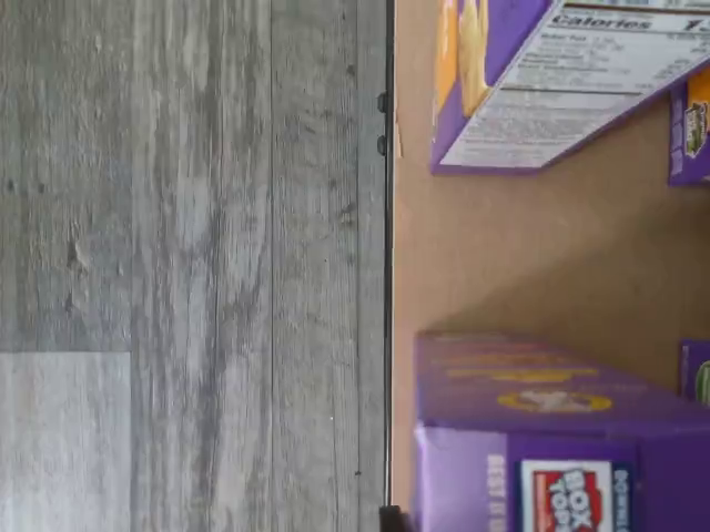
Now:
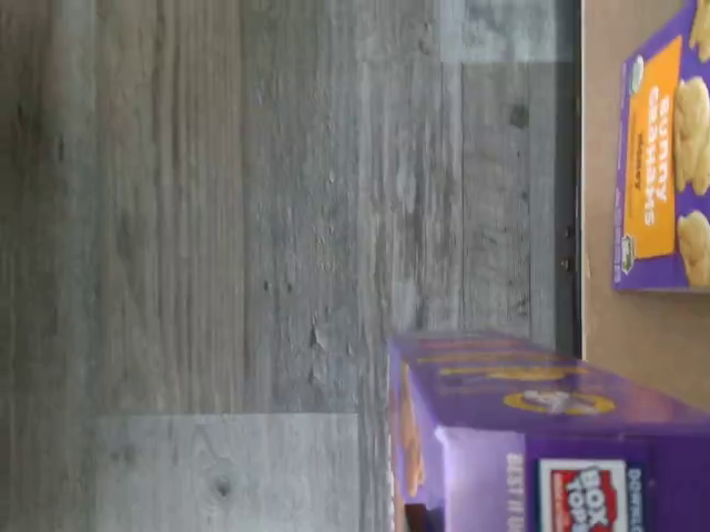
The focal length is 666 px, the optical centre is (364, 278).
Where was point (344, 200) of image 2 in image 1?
[114, 71]
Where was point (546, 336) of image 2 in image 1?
[378, 252]
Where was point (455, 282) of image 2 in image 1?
[261, 182]
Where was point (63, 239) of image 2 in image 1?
out of view
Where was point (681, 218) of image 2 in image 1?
[459, 18]
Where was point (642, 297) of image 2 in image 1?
[469, 183]
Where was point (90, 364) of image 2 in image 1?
out of view
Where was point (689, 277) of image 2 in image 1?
[462, 102]
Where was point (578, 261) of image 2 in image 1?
[389, 136]
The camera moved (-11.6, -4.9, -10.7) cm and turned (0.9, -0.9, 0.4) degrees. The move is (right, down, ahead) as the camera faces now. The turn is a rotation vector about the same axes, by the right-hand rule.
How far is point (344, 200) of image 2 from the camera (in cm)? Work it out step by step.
In image 1: (114, 71)
Lens distortion: small
With the camera's turn undone = (114, 71) rotated by (-0.9, 0.9, -0.4) degrees = (126, 85)
Disparity in x = 126 - 344 = -218 px
Pixels from centre = 126 - 364 = -238 px
Depth = (focal length * move right - pixels from centre * move ahead) / disparity = (666 * (-11.6) - (-238) * (-10.7)) / (-218) = (-7725.6 - 2546.6) / (-218) = -10272.2 / (-218) = 47.1 cm
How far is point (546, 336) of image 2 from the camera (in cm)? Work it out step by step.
In image 1: (378, 252)
Lens distortion: small
With the camera's turn undone = (378, 252) rotated by (-0.9, 0.9, -0.4) degrees = (388, 262)
Disparity in x = 388 - 546 = -158 px
Pixels from centre = 388 - 364 = 24 px
Depth = (focal length * move right - pixels from centre * move ahead) / disparity = (666 * (-11.6) - 24 * (-10.7)) / (-158) = (-7725.6 - (-256.8)) / (-158) = -7468.8 / (-158) = 47.3 cm
